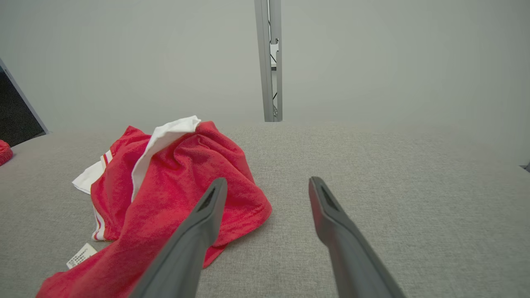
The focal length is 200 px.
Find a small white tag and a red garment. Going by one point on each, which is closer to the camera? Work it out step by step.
Small white tag: pixel (87, 251), depth ≈ 19.4 cm
Red garment: pixel (203, 157), depth ≈ 17.2 cm
Comparison: 17.2 < 19.4
Closer: red garment
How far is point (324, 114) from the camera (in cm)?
72.3
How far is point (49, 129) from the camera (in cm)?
87.9
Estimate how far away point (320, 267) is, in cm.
17.2
